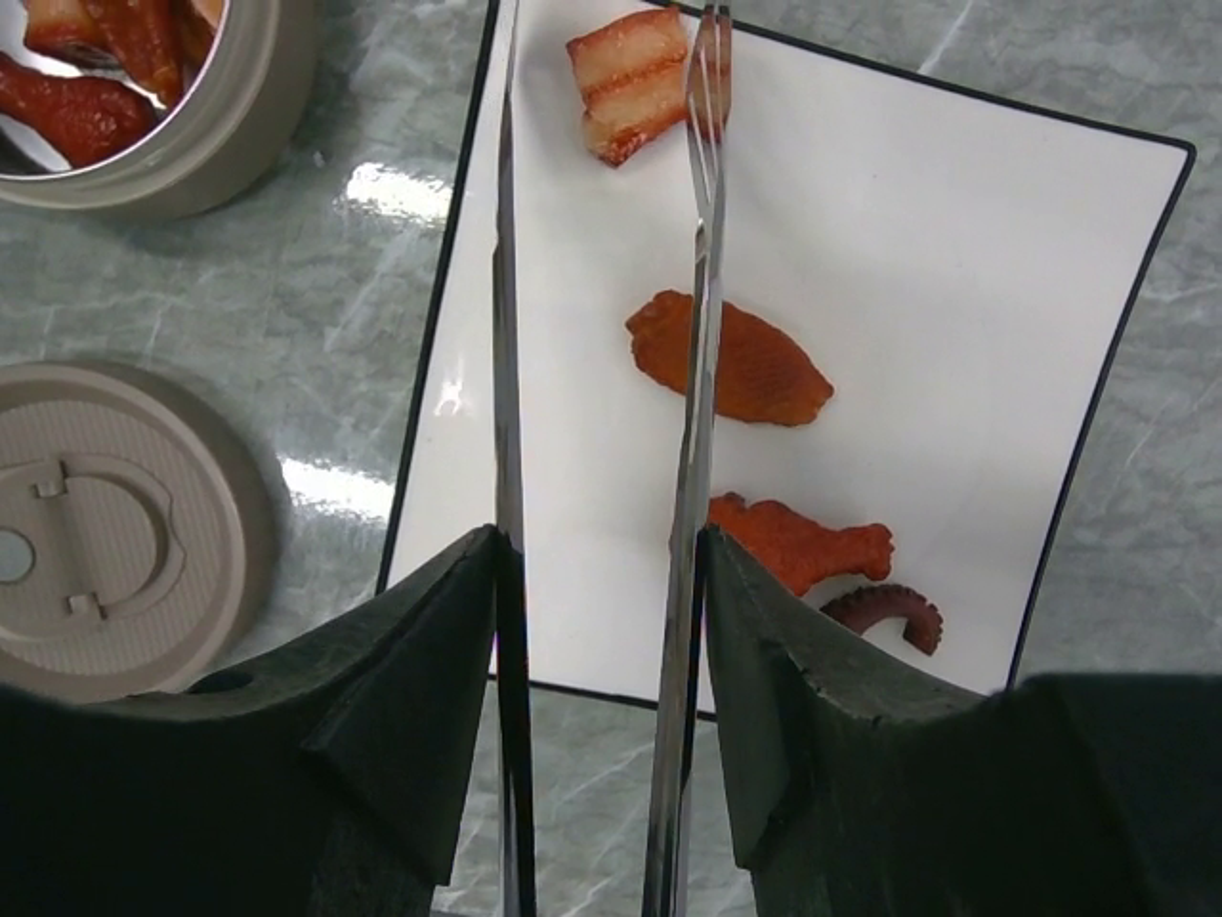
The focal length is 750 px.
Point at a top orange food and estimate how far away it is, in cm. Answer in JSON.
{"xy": [631, 62], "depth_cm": 21.6}
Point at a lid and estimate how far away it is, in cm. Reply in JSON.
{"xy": [138, 530], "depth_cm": 23.5}
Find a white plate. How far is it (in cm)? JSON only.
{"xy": [948, 239], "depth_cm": 23.6}
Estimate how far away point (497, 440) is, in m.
0.236
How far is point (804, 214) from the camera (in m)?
0.233
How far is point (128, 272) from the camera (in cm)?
23.9
